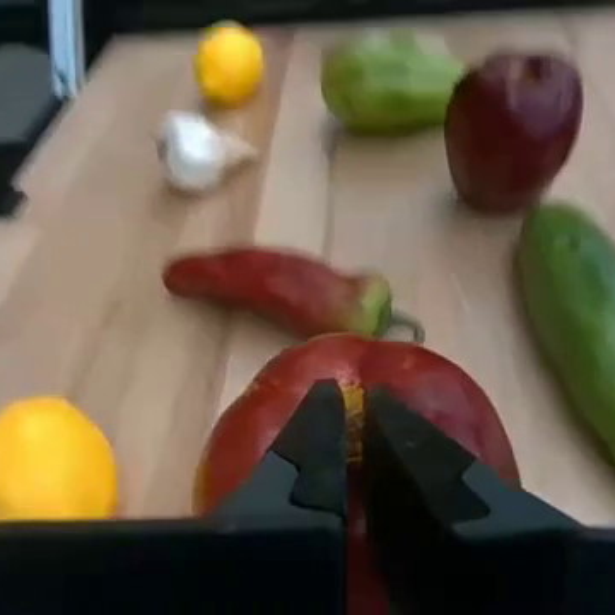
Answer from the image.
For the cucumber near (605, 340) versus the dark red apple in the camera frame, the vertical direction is down.
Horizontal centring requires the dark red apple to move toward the left.
